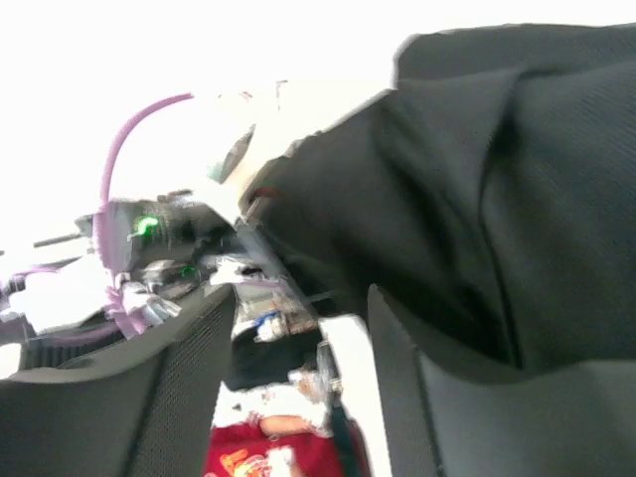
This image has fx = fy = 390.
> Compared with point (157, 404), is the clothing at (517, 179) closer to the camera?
No.
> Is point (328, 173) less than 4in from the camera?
No.
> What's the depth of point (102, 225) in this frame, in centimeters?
27.2cm.
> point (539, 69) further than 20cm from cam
No.
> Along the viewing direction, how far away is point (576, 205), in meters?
0.092m.
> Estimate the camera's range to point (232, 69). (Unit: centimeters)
67.6cm.
